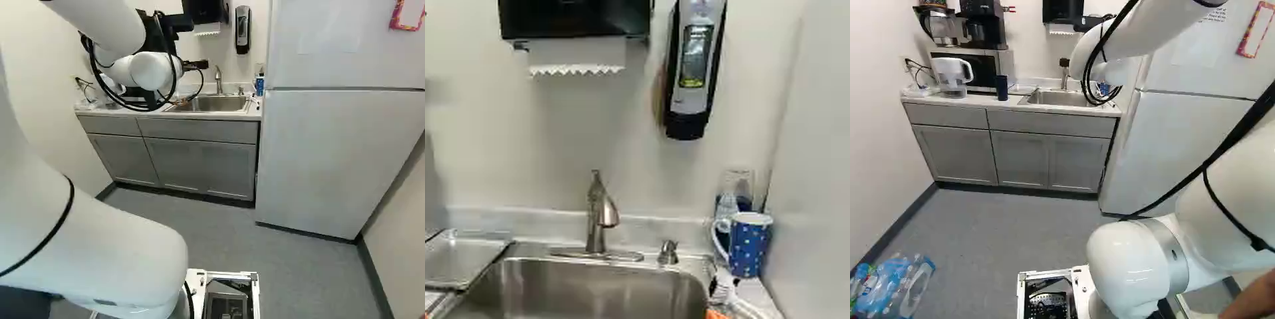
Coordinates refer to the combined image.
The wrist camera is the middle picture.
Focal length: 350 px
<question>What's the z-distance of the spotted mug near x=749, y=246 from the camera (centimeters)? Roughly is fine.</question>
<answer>85</answer>
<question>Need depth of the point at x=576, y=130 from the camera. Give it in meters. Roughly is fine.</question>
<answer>0.99</answer>
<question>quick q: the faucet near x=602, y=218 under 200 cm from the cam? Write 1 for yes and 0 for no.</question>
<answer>1</answer>
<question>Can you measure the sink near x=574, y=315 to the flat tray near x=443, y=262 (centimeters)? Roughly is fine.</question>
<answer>39</answer>
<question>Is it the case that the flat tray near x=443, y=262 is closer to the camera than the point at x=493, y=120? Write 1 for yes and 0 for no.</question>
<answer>1</answer>
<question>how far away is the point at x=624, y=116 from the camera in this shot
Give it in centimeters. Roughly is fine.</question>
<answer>98</answer>
